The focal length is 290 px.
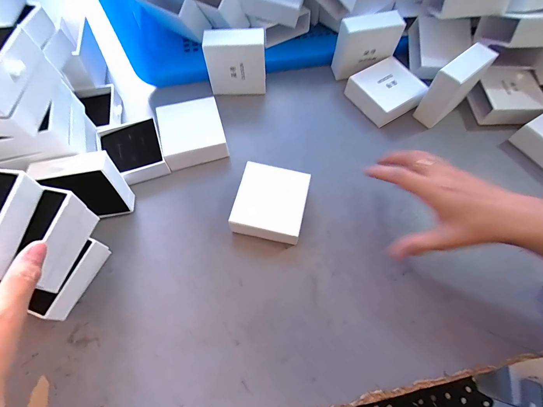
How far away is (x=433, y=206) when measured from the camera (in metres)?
0.301

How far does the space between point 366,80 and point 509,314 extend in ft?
1.255

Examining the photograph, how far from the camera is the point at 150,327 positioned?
342mm

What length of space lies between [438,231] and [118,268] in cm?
38.5

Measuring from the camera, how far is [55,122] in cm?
32.0

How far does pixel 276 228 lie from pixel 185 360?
18.5 centimetres

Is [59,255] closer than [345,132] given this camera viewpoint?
Yes

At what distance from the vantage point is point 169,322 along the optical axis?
34.4 centimetres

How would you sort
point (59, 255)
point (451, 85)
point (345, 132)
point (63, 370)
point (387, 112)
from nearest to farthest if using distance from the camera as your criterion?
1. point (59, 255)
2. point (63, 370)
3. point (451, 85)
4. point (387, 112)
5. point (345, 132)

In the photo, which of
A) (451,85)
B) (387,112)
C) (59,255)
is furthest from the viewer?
(387,112)

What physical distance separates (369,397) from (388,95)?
0.411m

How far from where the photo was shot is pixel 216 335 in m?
0.340

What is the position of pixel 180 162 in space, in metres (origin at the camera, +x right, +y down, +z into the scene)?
(-0.137, -0.062, 0.435)

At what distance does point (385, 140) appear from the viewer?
18.57 inches

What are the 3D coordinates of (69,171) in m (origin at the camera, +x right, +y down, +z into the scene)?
(-0.233, -0.037, 0.331)

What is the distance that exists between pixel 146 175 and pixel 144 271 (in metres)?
0.137

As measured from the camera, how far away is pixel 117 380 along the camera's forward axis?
0.323 metres

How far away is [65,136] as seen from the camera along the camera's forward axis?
332mm

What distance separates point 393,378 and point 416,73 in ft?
1.510

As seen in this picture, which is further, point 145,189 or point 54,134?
point 145,189

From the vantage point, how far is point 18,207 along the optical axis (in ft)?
0.799

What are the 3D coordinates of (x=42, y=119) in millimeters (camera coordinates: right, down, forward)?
(-247, -90, 310)

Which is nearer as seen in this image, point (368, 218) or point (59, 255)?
point (59, 255)
